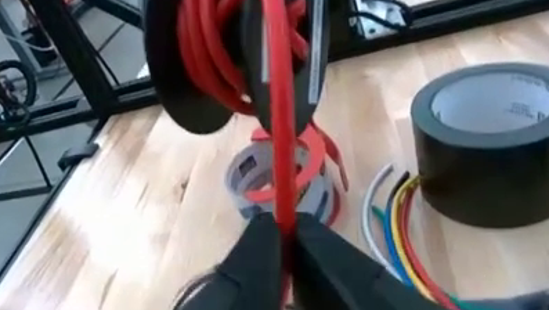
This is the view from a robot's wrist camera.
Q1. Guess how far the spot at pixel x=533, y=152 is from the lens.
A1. 284 mm

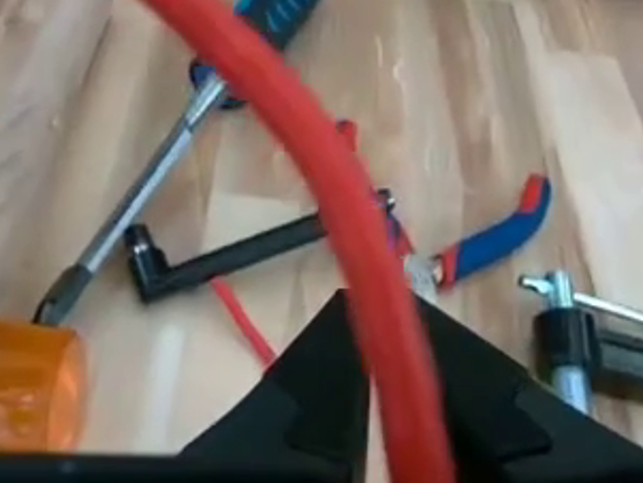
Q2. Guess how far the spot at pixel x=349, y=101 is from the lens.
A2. 347 mm

